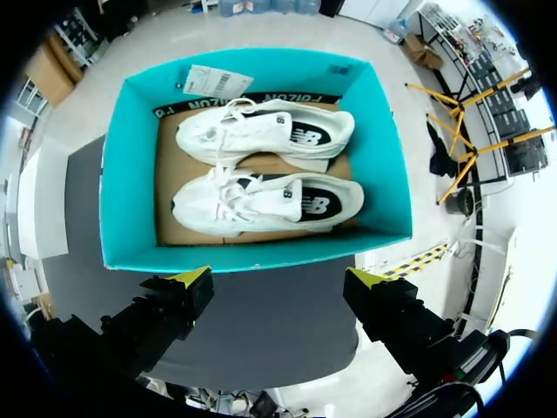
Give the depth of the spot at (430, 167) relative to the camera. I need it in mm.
1276 mm
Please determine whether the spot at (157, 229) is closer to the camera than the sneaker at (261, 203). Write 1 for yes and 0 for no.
0
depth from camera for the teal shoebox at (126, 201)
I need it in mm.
207 mm
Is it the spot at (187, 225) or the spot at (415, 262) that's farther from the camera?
the spot at (415, 262)
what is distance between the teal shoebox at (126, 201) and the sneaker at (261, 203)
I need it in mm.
208 mm
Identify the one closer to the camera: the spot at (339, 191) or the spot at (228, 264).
the spot at (228, 264)
